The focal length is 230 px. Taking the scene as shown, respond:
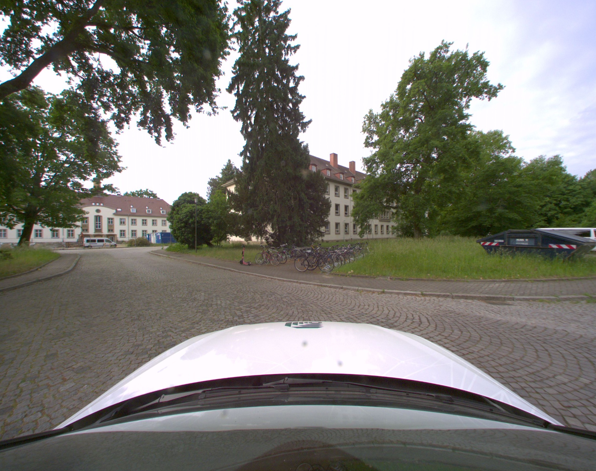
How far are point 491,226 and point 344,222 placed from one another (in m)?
22.8

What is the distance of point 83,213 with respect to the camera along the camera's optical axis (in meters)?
25.0

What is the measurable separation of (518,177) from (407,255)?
144ft

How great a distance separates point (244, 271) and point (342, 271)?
4887 mm

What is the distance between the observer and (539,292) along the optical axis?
6051mm

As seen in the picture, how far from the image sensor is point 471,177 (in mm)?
34741

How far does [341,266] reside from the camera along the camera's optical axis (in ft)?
33.3

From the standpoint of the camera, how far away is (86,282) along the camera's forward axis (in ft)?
29.5

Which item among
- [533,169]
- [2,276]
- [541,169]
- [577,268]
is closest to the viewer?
[577,268]

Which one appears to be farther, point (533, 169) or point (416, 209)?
point (533, 169)

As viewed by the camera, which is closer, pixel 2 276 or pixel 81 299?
pixel 81 299

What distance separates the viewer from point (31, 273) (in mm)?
11548

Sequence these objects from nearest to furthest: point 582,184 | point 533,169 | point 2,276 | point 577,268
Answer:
point 577,268 → point 2,276 → point 533,169 → point 582,184

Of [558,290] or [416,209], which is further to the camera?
[416,209]

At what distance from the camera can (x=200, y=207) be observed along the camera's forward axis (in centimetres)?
2539

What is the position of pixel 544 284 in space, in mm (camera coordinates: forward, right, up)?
(6828, 7545, -1464)

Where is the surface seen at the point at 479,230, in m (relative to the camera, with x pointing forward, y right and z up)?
(35.65, 28.87, 0.79)

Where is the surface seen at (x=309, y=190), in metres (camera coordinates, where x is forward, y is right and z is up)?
(25.74, 1.28, 5.10)

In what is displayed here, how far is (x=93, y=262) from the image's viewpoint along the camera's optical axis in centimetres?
1786

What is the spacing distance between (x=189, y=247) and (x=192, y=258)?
922cm

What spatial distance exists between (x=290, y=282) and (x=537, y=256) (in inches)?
385

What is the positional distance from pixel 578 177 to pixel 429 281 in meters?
101

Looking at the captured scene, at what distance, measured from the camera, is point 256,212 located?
18592mm
